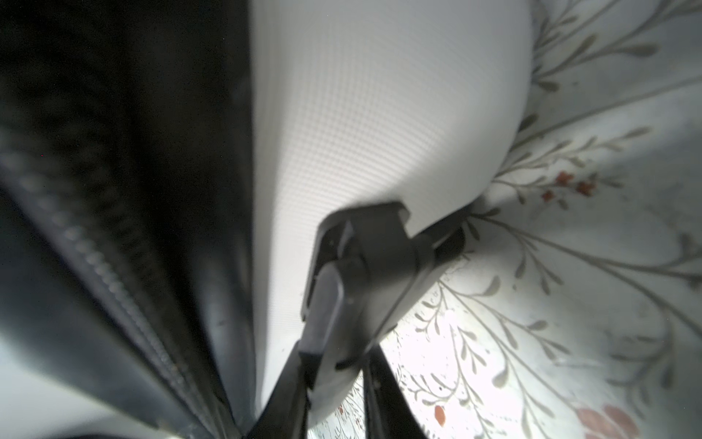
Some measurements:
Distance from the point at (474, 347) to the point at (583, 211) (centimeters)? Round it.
They're about 7 cm apart.
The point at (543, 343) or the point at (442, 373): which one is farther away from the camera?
The point at (442, 373) is the more distant one.
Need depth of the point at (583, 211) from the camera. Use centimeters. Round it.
7 cm.
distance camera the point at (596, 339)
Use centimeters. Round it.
About 7 cm from the camera.
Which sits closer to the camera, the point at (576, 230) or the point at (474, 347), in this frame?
The point at (576, 230) sits closer.
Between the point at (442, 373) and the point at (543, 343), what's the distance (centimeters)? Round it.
Roughly 6 cm.
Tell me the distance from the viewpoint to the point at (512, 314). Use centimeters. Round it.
Its depth is about 9 cm.
